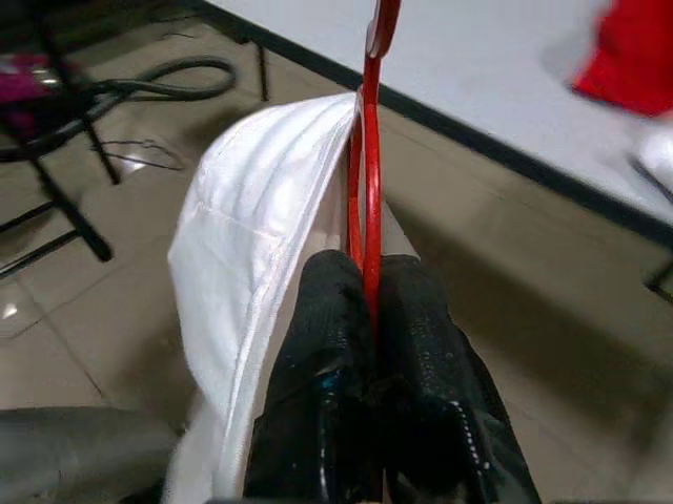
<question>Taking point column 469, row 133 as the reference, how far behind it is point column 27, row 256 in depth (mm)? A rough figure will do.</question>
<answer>My estimate is 842 mm.</answer>
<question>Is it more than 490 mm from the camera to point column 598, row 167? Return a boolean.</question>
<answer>false</answer>
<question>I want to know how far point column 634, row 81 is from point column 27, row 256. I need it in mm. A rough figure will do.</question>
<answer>Best guess: 1270 mm.</answer>
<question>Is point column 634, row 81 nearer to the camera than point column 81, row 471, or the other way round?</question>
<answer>Point column 634, row 81 sits closer.</answer>
